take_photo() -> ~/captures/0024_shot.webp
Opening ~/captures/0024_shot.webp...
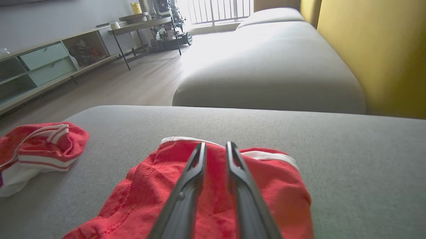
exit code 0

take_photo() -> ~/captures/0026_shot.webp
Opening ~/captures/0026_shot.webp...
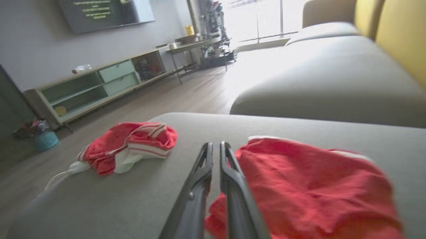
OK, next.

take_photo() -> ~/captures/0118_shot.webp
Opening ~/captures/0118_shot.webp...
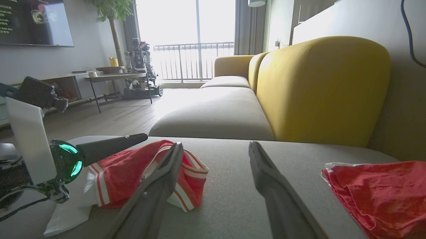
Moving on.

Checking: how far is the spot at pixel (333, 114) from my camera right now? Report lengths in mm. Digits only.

552

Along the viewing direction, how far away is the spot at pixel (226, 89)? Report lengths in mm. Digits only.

1461

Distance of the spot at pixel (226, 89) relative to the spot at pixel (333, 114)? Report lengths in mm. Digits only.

1009

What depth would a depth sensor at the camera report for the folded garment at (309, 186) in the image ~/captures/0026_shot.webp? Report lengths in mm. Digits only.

159

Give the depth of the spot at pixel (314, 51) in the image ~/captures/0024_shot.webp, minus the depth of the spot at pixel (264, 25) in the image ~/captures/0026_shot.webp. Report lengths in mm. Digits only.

-2844

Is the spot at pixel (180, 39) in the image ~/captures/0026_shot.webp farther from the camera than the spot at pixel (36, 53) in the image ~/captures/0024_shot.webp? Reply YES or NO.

YES

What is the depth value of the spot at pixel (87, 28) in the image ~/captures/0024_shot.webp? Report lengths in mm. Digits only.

2201

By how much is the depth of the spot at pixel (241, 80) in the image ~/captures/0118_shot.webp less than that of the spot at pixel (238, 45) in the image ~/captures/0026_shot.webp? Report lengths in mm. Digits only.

1529

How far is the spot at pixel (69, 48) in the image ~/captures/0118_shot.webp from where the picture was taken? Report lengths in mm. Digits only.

2422

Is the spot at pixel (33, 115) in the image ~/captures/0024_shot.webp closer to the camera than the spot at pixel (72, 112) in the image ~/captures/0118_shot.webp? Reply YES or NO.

YES

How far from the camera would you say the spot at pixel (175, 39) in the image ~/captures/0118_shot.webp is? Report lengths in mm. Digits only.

3811

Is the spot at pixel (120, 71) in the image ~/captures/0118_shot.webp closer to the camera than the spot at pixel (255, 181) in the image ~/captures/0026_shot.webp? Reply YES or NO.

NO

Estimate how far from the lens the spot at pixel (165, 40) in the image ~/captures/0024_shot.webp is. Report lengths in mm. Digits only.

2647

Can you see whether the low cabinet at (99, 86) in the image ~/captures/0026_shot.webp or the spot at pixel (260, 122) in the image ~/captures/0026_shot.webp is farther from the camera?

low cabinet at (99, 86) in the image ~/captures/0026_shot.webp

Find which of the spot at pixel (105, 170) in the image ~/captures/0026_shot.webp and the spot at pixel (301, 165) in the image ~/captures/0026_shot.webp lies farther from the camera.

spot at pixel (105, 170) in the image ~/captures/0026_shot.webp

